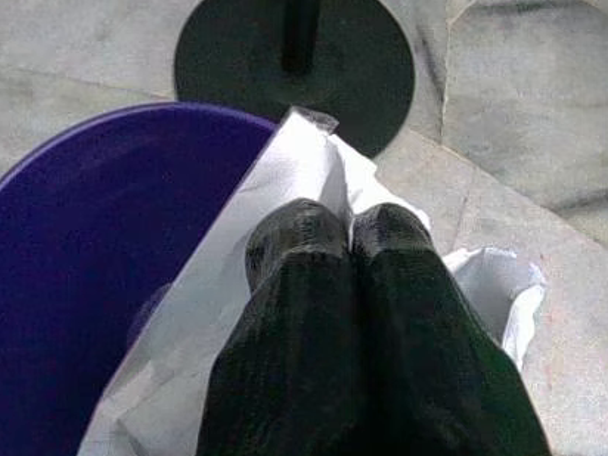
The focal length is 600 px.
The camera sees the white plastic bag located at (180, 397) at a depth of 10.8 centimetres.
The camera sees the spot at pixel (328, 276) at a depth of 7.0 centimetres.
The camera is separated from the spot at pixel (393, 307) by 6.8 centimetres.
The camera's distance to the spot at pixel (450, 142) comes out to 71.9 centimetres.
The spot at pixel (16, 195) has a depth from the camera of 36.3 centimetres.
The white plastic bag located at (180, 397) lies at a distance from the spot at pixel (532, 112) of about 72.0 centimetres.
